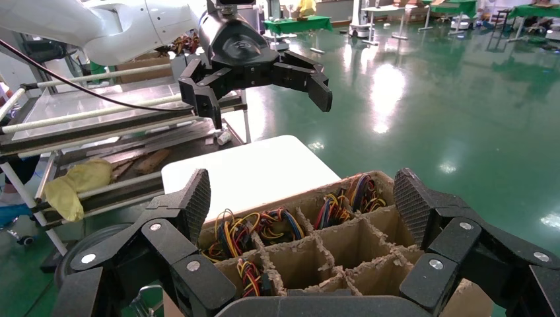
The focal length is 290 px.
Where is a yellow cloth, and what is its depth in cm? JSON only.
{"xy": [75, 181], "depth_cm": 150.9}
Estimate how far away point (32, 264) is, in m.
1.853
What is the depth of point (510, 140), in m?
2.381
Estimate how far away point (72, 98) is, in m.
1.637
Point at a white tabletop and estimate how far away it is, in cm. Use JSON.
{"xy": [251, 172], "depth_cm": 109.0}
